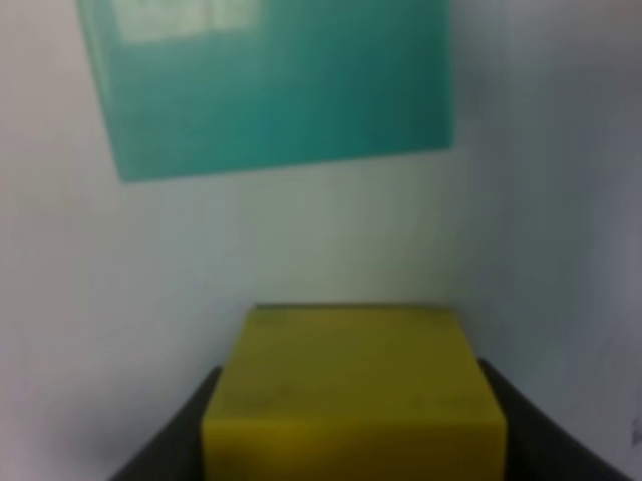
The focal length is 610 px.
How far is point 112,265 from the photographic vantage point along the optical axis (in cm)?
13.4

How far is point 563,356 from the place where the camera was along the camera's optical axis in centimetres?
14.3

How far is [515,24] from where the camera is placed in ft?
0.384

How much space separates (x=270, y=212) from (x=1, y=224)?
5.7cm

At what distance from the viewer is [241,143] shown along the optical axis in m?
0.122

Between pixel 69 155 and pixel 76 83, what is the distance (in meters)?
0.015

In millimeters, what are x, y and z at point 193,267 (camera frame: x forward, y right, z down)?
(135, -29, 6)

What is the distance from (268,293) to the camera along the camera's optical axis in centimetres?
13.7

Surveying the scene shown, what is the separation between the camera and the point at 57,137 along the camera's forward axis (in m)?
0.125

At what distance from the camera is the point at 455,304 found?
13.8 centimetres

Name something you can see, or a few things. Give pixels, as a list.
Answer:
- yellow cube (351, 392)

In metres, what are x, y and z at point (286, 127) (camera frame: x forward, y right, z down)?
(0.121, -0.007, -0.023)

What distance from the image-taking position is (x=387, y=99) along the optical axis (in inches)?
4.70

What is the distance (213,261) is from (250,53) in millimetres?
45

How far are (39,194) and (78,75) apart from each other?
2.7cm
